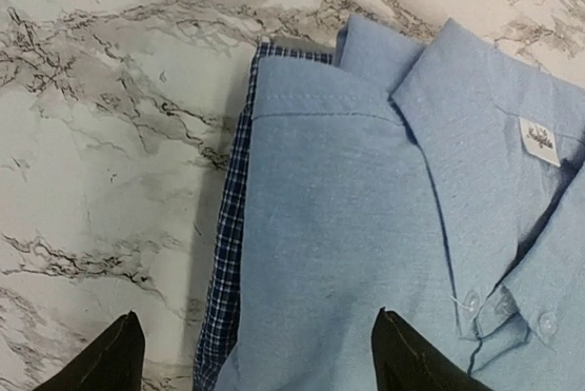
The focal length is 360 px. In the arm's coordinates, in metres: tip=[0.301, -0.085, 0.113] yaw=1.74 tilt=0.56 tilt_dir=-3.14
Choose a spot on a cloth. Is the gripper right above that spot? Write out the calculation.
Cloth: pixel (399, 195)
Where the gripper would land: (250, 304)
Offset right in the image ≈ 0.054 m
Offset up in the image ≈ 0.039 m
Image right, in the arm's axes = (cos(yaw), sin(yaw)) = (cos(1.74), sin(1.74)) = (-0.168, 0.986)
Image up, in the arm's axes = (-sin(yaw), cos(yaw)) = (-0.986, -0.168)
Move = offset right × image right + offset up × image up = 0.054 × (-0.168, 0.986) + 0.039 × (-0.986, -0.168) = (-0.048, 0.047) m
Goal = tip + move = (0.301, -0.085) + (-0.048, 0.047) = (0.253, -0.038) m
Length of the move = √((-0.048)² + 0.047²) = 0.067 m
Lined up (within 0.02 m)? 0.067 ≥ 0.02, so no
